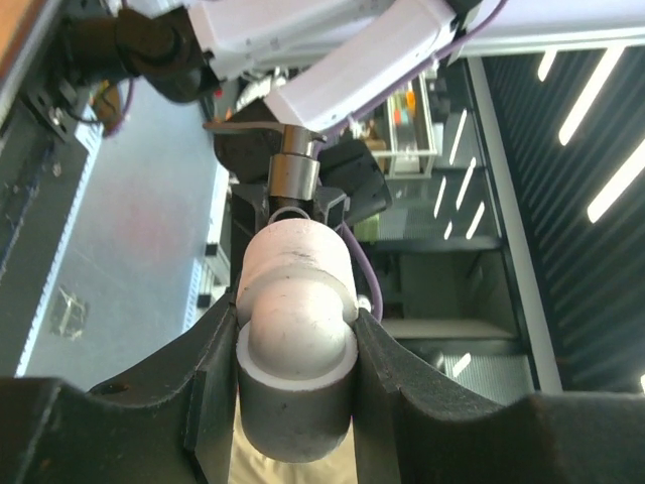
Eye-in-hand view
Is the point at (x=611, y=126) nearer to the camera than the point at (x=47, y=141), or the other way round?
The point at (x=47, y=141).

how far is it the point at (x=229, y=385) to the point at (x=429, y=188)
Around 463 cm.

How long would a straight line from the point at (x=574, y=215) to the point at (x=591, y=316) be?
Around 80 cm.

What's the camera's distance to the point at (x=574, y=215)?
Around 358 cm.

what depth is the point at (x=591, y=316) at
Around 345 cm.

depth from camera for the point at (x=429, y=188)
Around 456 cm.

